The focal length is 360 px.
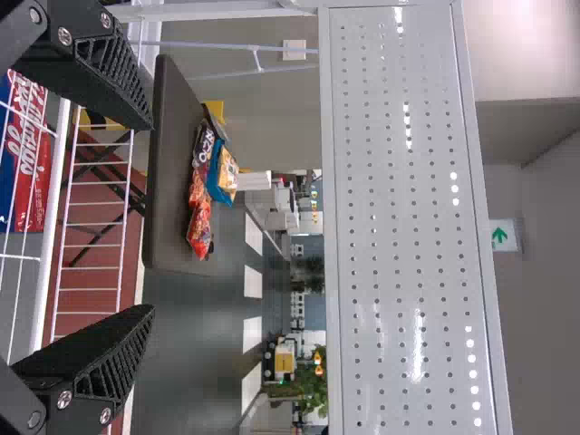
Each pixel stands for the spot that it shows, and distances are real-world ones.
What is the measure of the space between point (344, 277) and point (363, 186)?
0.111 m

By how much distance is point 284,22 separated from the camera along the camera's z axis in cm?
186.5

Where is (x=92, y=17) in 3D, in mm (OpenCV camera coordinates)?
(-65, -64, 114)

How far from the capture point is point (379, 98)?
44.8 centimetres

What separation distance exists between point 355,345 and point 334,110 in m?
0.283

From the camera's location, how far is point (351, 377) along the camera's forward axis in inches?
15.22

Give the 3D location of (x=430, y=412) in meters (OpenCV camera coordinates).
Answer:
(0.145, 0.209, 0.374)

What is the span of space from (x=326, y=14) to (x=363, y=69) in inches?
3.77

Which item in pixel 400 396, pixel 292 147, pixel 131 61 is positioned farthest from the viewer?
pixel 292 147

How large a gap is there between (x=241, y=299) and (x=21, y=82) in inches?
222.28

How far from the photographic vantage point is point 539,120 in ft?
5.971

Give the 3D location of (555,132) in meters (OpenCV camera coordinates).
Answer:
(1.435, -0.455, 1.938)

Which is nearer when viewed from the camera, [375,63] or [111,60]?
[111,60]

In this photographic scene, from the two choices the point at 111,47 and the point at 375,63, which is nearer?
the point at 111,47

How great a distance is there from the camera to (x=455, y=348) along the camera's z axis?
1.264 ft

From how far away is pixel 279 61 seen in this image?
180.5 cm

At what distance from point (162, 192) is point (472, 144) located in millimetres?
1013

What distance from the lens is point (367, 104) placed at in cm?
44.7

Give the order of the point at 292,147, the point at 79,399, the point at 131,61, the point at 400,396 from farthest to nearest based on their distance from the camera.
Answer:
1. the point at 292,147
2. the point at 400,396
3. the point at 131,61
4. the point at 79,399

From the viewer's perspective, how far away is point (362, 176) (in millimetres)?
431

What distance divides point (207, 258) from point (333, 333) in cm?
130.4

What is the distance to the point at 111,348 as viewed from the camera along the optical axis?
0.121m
